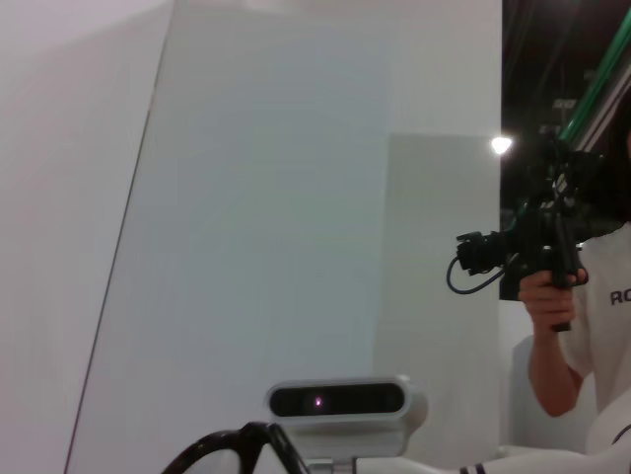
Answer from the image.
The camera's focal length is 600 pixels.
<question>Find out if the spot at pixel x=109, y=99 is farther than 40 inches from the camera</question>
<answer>No</answer>
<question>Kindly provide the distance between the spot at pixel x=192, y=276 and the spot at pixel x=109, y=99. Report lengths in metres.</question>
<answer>Best guess: 0.277 metres.</answer>
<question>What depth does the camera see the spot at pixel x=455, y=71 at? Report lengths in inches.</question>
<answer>Around 84.6 inches.</answer>
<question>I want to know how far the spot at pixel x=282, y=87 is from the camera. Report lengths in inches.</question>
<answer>It's about 39.7 inches away.</answer>
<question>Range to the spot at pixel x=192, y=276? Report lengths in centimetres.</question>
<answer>I'd estimate 87.4 centimetres.</answer>
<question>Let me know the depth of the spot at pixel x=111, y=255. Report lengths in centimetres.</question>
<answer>Estimated at 87.9 centimetres.</answer>
